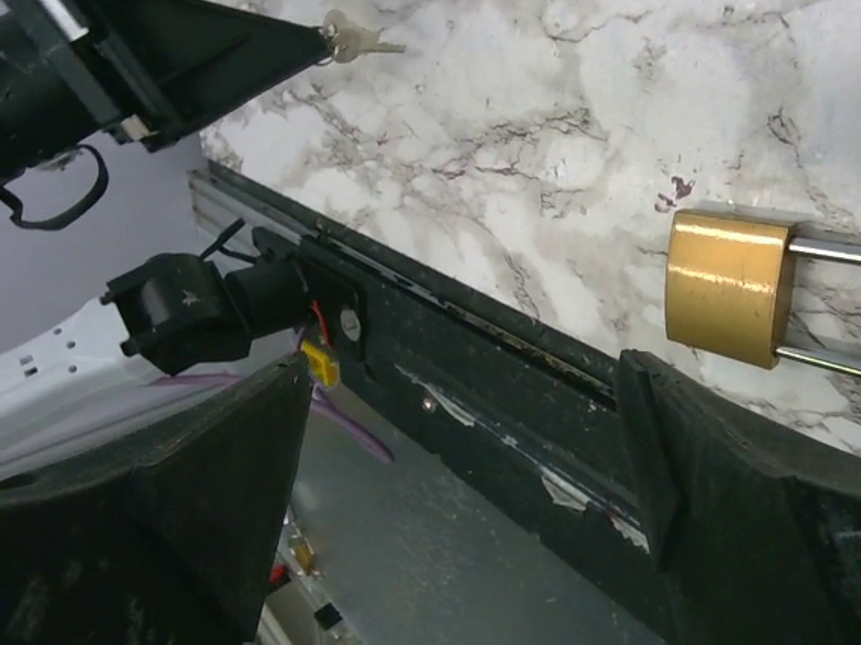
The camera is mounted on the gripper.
> Which side of the small key at pixel x=355, y=40 do I put my fingers on to slide it farther from the gripper, right or left, in the camera view?
Right.
> If the wrist camera were remounted upside down, on which side of the small key at pixel x=355, y=40 would the gripper show up in its photos, left or right?
Left.
> Reading the picture as a north-up map, is the brass padlock at pixel x=729, y=262 further north than the small key at pixel x=355, y=40?
No.
